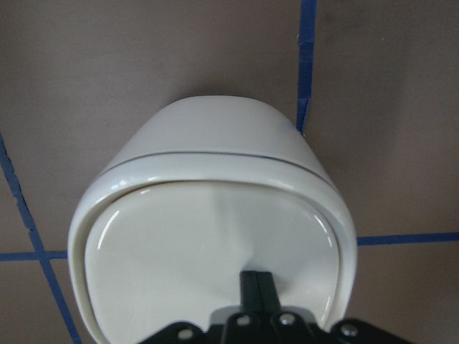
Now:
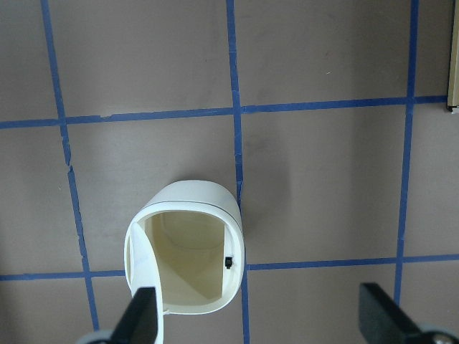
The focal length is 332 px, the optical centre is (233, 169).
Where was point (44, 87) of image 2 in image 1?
out of view
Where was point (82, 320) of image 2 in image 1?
[47, 316]
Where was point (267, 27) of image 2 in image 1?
out of view
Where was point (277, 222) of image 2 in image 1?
[364, 173]
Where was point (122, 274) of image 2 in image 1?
hidden
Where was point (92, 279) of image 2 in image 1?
[52, 262]
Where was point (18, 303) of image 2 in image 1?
out of view
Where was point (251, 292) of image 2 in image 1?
hidden
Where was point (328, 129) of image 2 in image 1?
out of view
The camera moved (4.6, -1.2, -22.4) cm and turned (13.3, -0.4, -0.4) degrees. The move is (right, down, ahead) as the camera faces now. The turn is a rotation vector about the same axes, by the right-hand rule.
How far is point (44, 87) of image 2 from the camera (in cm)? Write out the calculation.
Match in image 1: out of view, so can't triangulate
Depth by eye ≈ 44.8 cm
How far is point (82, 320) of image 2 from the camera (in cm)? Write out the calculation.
Match in image 1: (47, 316)
Lens distortion: small
With the camera's turn undone = (47, 316) rotated by (-13.3, 0.4, 0.4) degrees = (22, 418)
Parallax in y = 418 - 320 = 98 px
Pixels from centre = 418 - 169 = 249 px
Depth = (focal length × move down - pixels from centre × move ahead) / parallax = (332 × (-1.2) - 249 × (-22.4)) / 98 = (-398.4 - (-5577.6)) / 98 = 5179.2 / 98 = 52.8 cm
